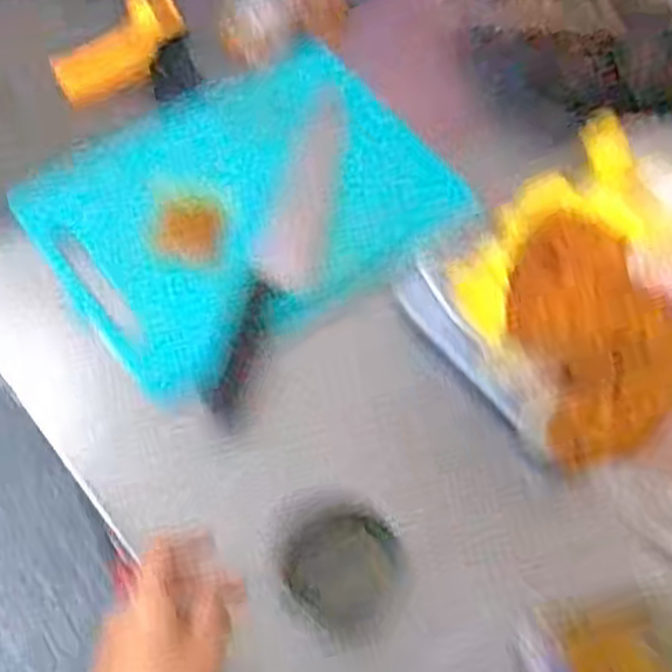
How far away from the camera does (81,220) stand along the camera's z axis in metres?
0.750

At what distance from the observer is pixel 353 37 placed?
1.115 m

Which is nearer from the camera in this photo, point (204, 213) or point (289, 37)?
point (204, 213)

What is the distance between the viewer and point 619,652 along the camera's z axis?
567 mm

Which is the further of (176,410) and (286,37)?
(286,37)

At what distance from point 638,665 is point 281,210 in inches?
17.09

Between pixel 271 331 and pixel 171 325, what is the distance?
0.081m

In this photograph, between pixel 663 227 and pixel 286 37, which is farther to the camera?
pixel 286 37

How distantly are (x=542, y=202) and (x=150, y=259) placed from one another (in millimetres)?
320

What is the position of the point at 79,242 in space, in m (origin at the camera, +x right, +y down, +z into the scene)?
(-0.214, -0.077, 0.742)

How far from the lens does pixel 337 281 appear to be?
73.8 centimetres

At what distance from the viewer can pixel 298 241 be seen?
75.4 centimetres

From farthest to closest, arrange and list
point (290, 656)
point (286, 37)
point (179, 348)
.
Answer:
1. point (286, 37)
2. point (179, 348)
3. point (290, 656)

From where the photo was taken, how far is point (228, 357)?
2.351 feet

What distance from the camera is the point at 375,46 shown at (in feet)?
3.614

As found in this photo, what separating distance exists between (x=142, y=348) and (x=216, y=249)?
0.347 feet

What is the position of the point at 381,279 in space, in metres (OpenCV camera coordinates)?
(0.033, -0.043, 0.731)

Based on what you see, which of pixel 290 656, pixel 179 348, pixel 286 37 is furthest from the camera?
pixel 286 37

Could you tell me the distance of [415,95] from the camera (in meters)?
1.101

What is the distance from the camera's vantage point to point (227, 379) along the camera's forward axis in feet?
2.328

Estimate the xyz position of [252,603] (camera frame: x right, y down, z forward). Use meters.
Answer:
(-0.063, 0.197, 0.650)

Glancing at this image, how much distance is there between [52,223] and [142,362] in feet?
0.476

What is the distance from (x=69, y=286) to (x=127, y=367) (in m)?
0.089
